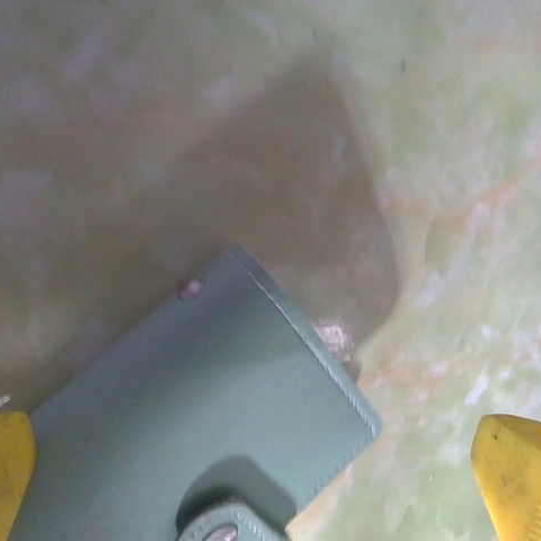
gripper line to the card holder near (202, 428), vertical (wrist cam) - down 0.7 cm
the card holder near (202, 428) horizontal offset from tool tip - left 1.1 cm
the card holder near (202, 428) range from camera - 9.9 cm
